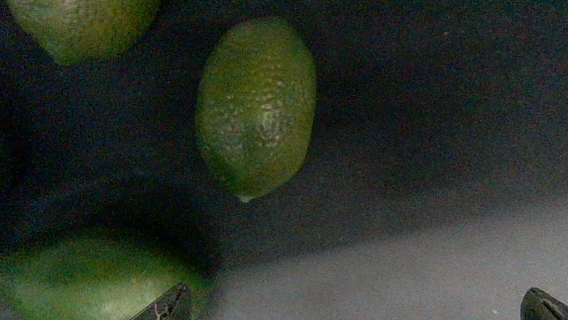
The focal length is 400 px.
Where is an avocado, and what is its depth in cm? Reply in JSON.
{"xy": [254, 104], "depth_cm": 15.8}
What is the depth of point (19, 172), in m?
0.208
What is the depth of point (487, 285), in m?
0.193
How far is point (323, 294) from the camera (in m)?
0.195
